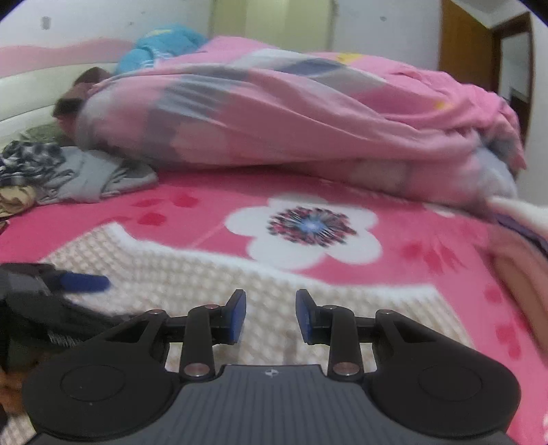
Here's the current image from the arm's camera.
Operator: Find the depth of pixel [488, 218]. Roughly is fine.
Robot: 49 cm
Operator: Find the depth of pixel [427, 223]. Roughly is fine.
Robot: 44 cm
Operator: Find the depth of pixel [336, 116]. Roughly is fine.
Robot: 37 cm
Operator: Find the depth of pixel [440, 416]. Roughly is fine.
Robot: 3 cm
